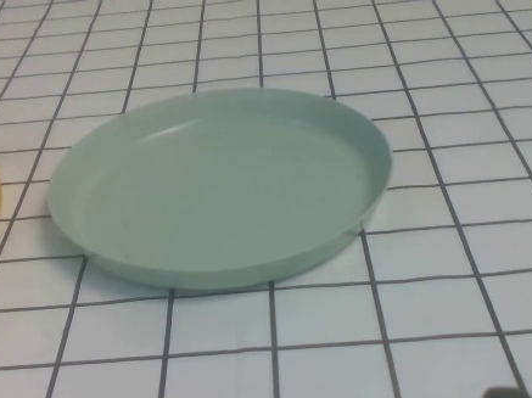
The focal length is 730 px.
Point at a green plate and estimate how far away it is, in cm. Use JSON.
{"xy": [220, 181], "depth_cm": 42.0}
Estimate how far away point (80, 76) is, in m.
0.581
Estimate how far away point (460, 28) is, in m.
0.594
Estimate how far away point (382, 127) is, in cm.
47.5
